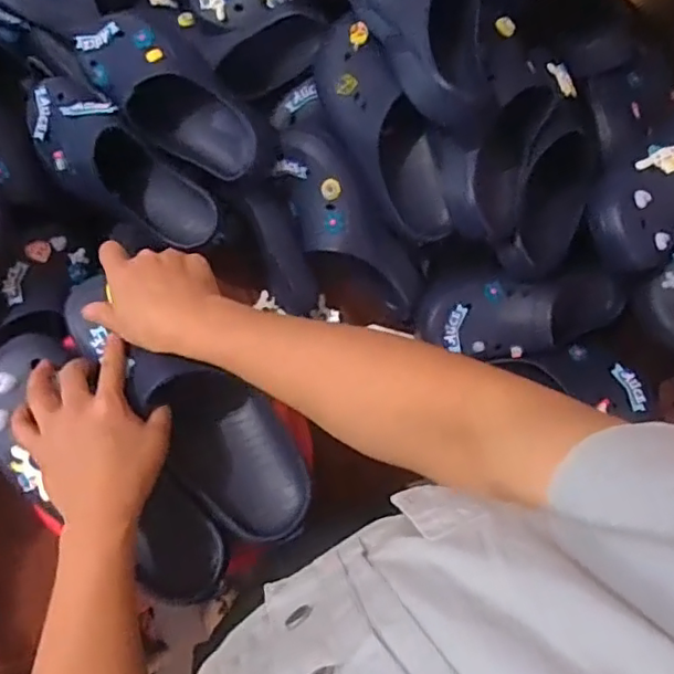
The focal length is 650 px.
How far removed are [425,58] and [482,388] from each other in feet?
1.41

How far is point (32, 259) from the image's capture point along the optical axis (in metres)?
0.75

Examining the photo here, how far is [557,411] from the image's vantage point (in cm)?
35.5

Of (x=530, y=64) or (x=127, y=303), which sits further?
(x=530, y=64)

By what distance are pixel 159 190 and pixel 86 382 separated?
1.117 feet

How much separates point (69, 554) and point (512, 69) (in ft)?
2.30

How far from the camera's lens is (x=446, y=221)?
76.3 cm

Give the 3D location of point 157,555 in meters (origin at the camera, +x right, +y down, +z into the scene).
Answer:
(-0.153, 0.186, 0.552)

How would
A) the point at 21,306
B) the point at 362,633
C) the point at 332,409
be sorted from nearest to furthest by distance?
the point at 362,633
the point at 332,409
the point at 21,306

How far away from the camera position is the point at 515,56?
2.586ft

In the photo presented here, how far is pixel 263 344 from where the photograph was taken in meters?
0.47

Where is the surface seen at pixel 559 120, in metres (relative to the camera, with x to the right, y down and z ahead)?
(0.289, -0.280, 0.839)

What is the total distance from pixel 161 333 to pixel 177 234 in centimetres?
32.9

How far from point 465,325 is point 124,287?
1.485ft

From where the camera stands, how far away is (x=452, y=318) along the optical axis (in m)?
0.82

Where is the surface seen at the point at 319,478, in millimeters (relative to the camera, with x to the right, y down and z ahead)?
(-20, 164, 749)

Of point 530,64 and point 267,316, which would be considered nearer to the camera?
point 267,316

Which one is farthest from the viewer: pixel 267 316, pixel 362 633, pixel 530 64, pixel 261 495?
pixel 530 64

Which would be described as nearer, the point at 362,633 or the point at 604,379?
the point at 362,633

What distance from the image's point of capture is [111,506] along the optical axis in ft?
1.52

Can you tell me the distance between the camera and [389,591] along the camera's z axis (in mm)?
272

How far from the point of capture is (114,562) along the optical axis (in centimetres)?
45.0

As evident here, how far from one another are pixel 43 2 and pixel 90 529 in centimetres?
76.4
